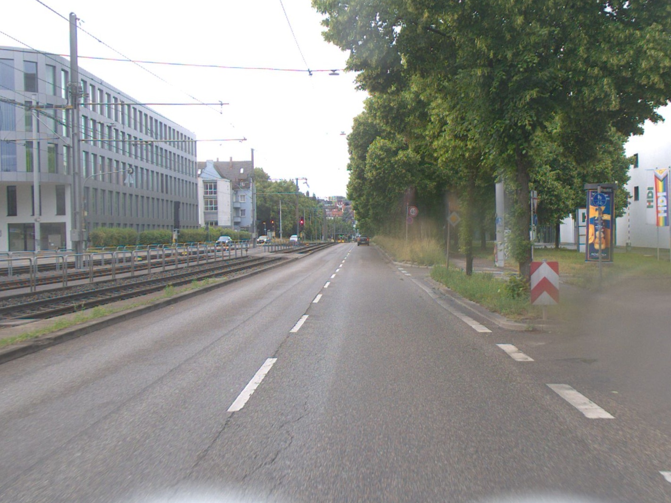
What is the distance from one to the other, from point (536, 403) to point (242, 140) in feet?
100.0

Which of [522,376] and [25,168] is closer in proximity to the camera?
[522,376]

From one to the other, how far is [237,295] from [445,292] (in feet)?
19.1

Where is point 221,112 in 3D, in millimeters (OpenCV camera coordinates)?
(-5306, -6216, 36040)

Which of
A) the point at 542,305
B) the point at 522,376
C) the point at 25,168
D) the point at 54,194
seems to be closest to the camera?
the point at 522,376

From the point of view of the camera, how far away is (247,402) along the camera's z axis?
7.08 meters

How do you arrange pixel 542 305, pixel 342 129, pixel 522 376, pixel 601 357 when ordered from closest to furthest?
pixel 522 376, pixel 601 357, pixel 542 305, pixel 342 129

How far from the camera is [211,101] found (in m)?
36.1

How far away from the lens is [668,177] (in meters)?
54.2

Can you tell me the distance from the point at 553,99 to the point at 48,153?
2592 inches

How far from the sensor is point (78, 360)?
979 cm

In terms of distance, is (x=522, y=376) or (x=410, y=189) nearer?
(x=522, y=376)

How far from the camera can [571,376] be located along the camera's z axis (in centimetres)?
839

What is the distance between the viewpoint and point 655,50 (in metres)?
14.1

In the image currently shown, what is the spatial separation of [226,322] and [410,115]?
51.1 ft

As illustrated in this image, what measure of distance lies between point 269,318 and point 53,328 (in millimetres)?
3837

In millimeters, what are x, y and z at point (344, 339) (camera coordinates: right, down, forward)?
(136, 1260, 11509)

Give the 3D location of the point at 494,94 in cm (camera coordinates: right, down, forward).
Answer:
(329, -309, 1554)

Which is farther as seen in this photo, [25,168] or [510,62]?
[25,168]

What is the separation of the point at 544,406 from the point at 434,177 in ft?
153

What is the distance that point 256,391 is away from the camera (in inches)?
299

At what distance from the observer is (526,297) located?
627 inches

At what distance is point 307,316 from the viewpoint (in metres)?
15.0
